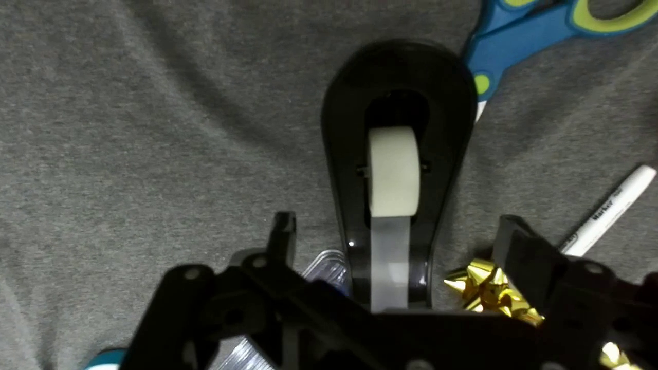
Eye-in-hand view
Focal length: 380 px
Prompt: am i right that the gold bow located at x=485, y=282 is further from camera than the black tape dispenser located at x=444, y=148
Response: Yes.

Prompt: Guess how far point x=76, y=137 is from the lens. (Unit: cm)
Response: Looks like 22.2 cm.

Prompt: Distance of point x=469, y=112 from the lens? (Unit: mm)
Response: Roughly 149 mm from the viewpoint.

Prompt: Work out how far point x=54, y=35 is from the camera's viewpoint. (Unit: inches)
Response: Its depth is about 7.7 in.

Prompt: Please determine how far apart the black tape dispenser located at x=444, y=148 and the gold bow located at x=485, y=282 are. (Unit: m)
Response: Close to 0.126 m.

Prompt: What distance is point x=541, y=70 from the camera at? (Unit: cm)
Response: Point x=541, y=70 sits about 20.2 cm away.

